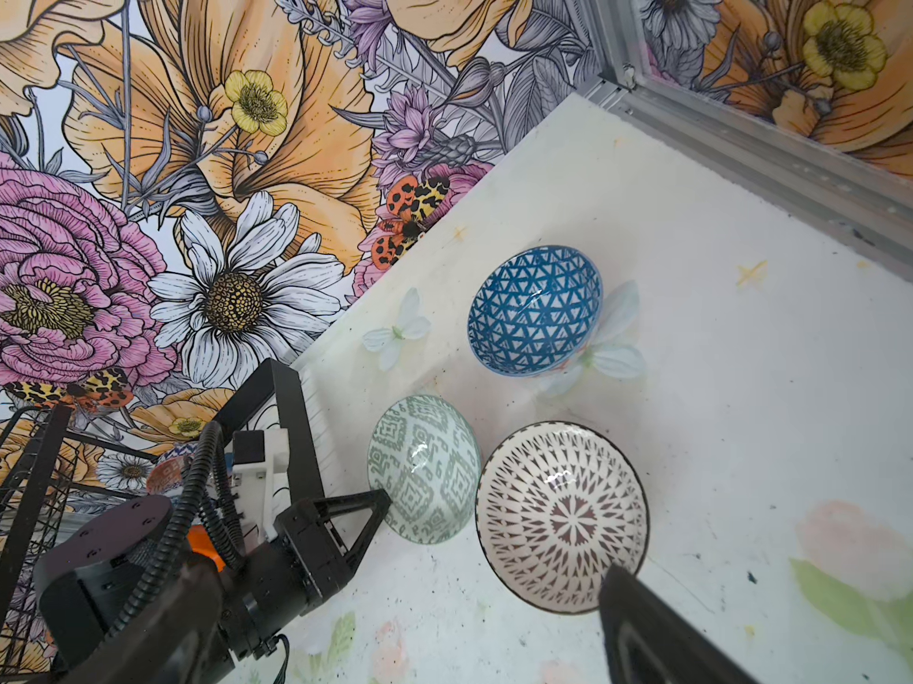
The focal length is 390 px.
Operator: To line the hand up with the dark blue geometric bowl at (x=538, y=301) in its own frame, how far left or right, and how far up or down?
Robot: right by 12.6 centimetres, down by 3.3 centimetres
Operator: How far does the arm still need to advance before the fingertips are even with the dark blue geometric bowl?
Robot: 30.4 centimetres
